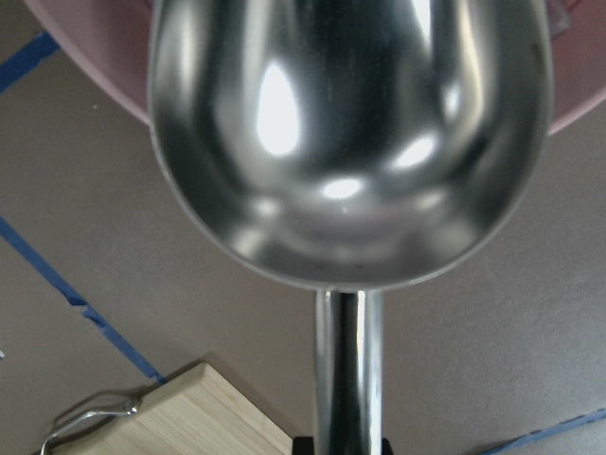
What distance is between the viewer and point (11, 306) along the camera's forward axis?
29.0 cm

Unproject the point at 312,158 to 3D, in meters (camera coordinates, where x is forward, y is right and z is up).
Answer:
(0.123, 0.002, 0.019)

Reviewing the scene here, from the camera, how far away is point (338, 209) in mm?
122

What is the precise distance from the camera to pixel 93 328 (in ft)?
0.974

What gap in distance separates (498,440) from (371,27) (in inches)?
13.47

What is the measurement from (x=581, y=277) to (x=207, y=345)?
9.66 inches

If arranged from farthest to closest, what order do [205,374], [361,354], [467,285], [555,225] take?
[205,374] > [467,285] > [555,225] > [361,354]

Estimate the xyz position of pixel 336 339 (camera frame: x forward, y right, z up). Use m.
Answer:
(0.110, 0.008, -0.029)

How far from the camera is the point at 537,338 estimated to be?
29.4 centimetres

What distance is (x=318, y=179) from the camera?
0.124 metres

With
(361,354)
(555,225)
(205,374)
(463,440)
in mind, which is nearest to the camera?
(361,354)

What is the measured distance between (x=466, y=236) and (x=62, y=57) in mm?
208

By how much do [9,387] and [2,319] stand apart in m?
0.066

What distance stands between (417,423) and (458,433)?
0.035 metres

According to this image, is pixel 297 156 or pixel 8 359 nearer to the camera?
pixel 297 156

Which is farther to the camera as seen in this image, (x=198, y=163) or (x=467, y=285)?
(x=467, y=285)

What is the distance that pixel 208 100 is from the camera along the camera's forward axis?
122mm

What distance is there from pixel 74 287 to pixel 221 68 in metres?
0.219

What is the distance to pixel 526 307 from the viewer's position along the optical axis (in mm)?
282

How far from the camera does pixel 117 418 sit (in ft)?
1.067

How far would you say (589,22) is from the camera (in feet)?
0.438

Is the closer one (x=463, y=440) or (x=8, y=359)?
(x=8, y=359)

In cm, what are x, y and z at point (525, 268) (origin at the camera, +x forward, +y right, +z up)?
(26.8, 13.6, -2.6)
